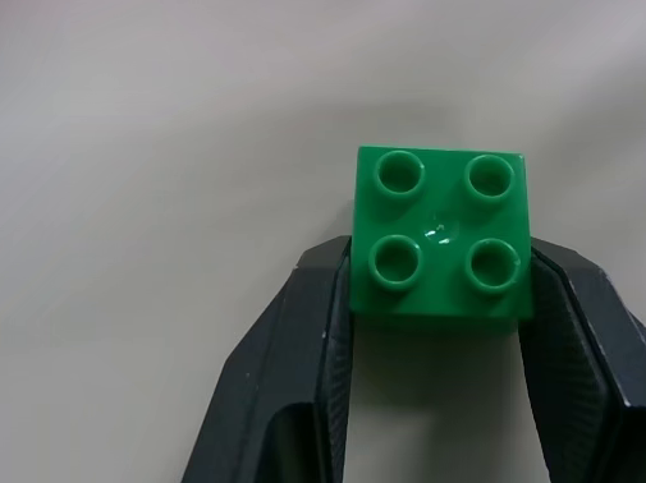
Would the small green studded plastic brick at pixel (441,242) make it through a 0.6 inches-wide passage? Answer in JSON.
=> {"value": false}
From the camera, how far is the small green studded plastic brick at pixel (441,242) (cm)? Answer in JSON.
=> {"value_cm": 8.8}
